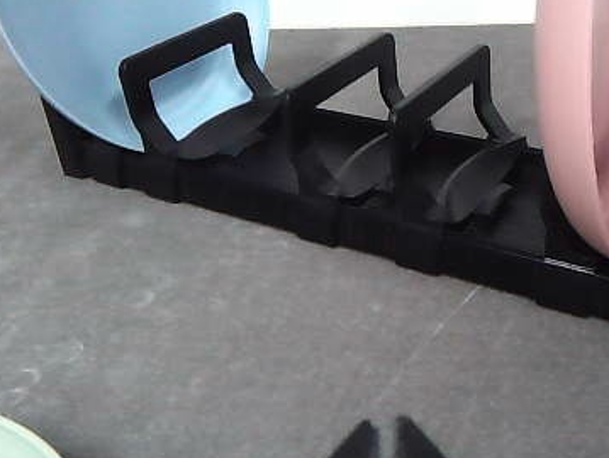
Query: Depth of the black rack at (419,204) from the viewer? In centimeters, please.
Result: 36.7 cm
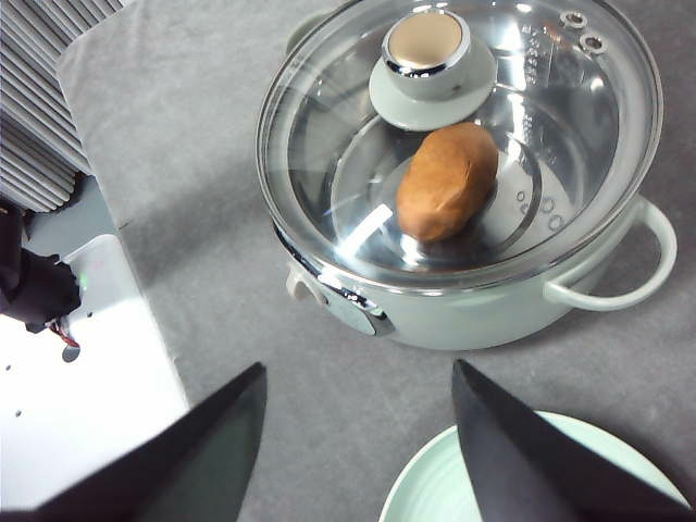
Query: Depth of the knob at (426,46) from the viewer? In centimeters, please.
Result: 25.2 cm
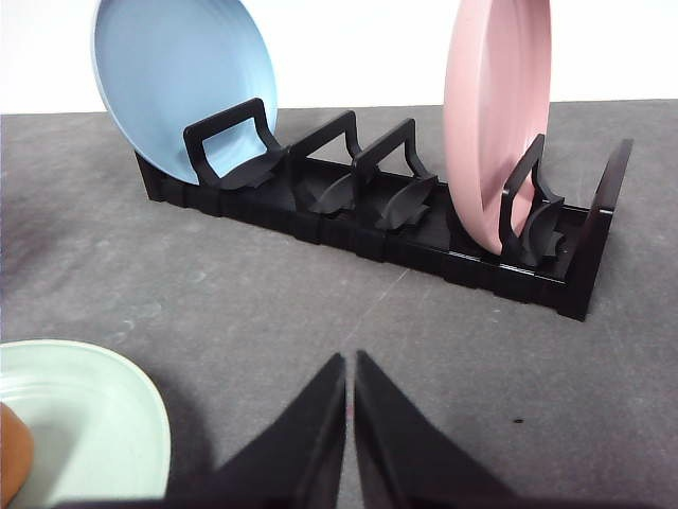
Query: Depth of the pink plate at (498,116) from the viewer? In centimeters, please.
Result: 36.2 cm
